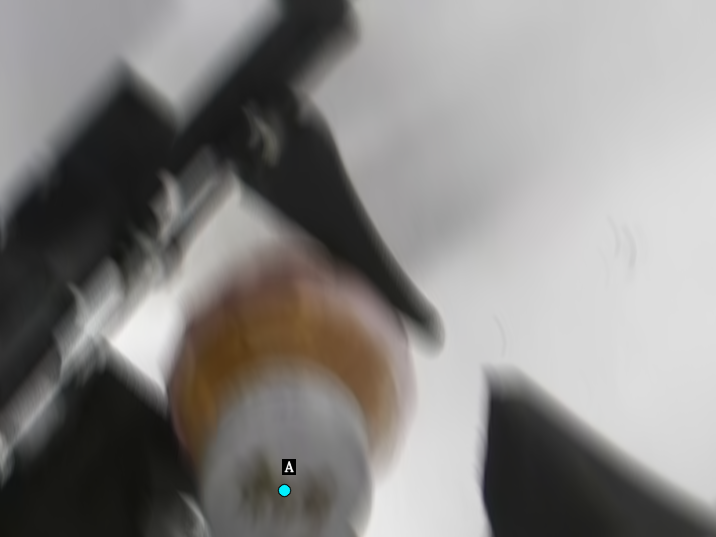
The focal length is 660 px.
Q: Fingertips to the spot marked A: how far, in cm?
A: The spot marked A lies roughly 1.4 cm from the fingertips.
